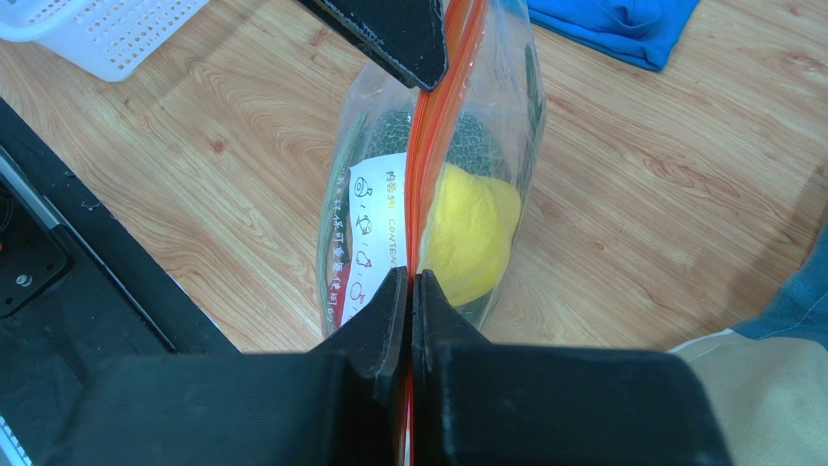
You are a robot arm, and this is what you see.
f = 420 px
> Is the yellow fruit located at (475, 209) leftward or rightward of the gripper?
right
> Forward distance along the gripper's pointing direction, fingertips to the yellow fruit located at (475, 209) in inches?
1.3 inches
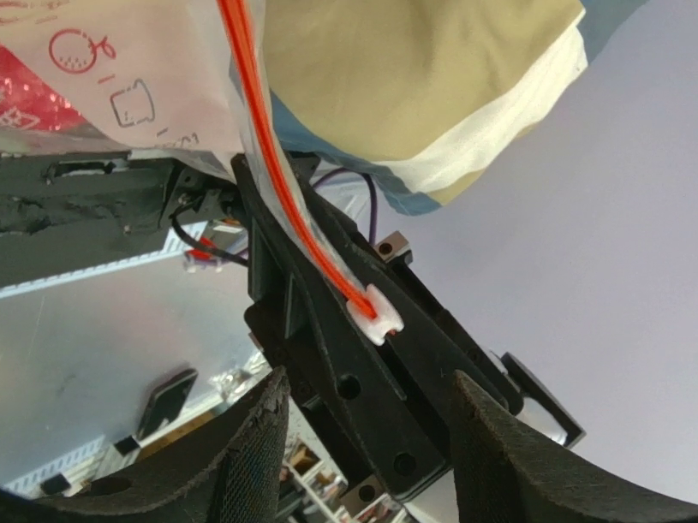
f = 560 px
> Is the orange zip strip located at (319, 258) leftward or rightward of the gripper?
left
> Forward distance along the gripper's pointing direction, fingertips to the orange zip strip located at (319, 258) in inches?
1.4 inches
